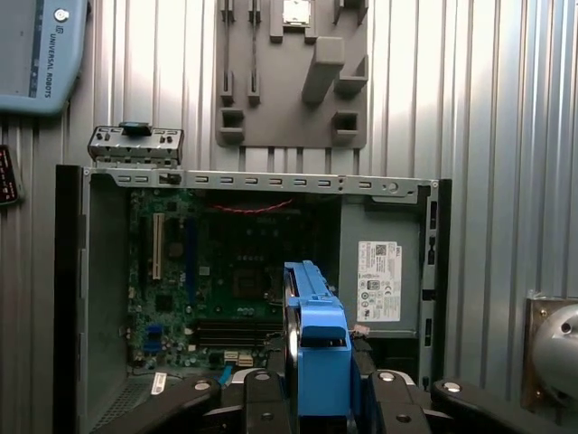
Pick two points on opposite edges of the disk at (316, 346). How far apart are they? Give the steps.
Physical size ≈ 2.7 cm
Opposite edges: (286, 347), (352, 346)
Size in pixels = √((352 - 286)² + (347 - 346)²) = 66 px
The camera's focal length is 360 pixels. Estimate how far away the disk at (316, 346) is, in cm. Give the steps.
Depth = focal length × physical size / size in pixels = 360 × 2.7 / 66 = 14.7 cm
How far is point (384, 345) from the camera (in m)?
0.353
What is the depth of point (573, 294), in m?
0.525
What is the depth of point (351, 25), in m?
0.490
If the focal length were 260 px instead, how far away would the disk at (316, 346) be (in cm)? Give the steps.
Depth = focal length × physical size / size in pixels = 260 × 2.7 / 66 = 10.6 cm
